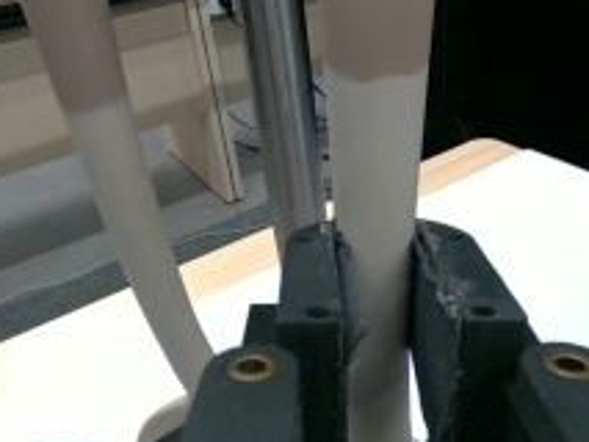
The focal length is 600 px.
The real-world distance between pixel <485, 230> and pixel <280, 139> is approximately 39.8 cm.
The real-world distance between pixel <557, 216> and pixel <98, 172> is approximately 49.9 cm.
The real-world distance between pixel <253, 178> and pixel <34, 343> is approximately 158.7 cm.
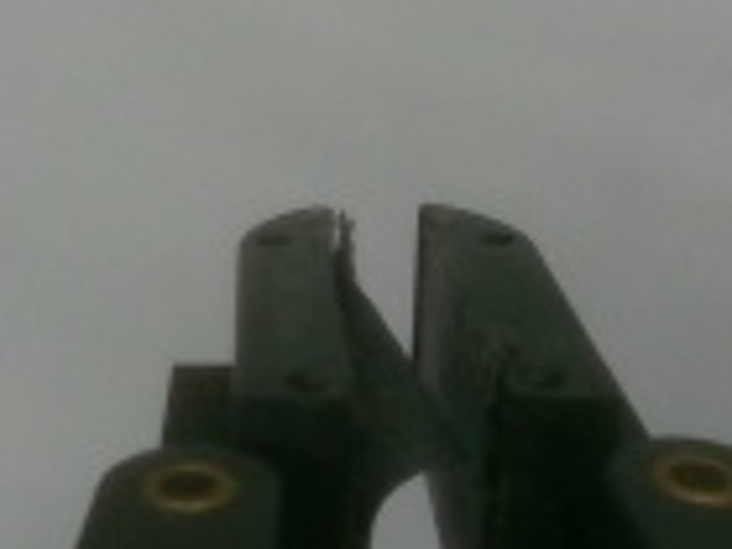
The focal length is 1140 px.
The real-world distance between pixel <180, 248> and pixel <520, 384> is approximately 12.7 cm.
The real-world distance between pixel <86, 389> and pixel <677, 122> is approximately 11.1 cm.
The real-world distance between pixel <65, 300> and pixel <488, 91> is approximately 8.4 cm.
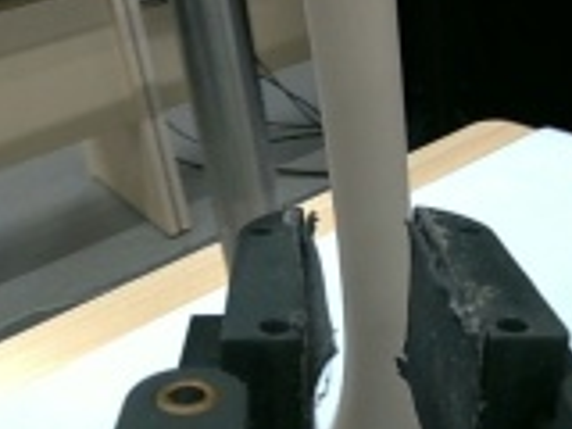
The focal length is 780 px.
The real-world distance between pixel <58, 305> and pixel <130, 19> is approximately 65.0 cm.
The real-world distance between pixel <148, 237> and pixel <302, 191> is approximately 40.6 cm.
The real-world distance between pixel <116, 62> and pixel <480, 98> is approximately 78.1 cm.
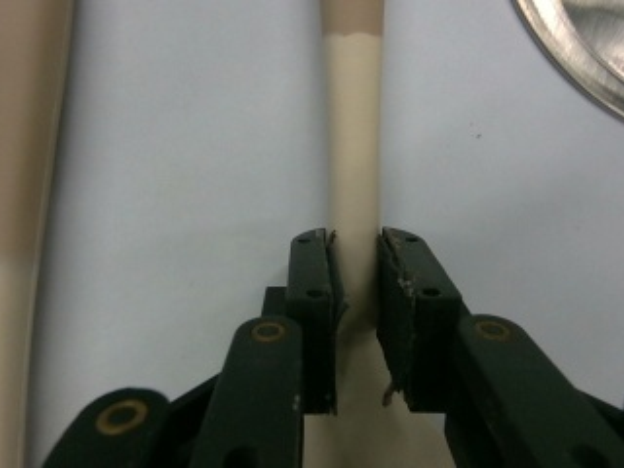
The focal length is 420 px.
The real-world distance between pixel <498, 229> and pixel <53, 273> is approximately 15.3 cm.
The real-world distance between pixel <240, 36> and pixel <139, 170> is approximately 5.7 cm.
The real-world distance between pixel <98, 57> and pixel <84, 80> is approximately 0.9 cm.
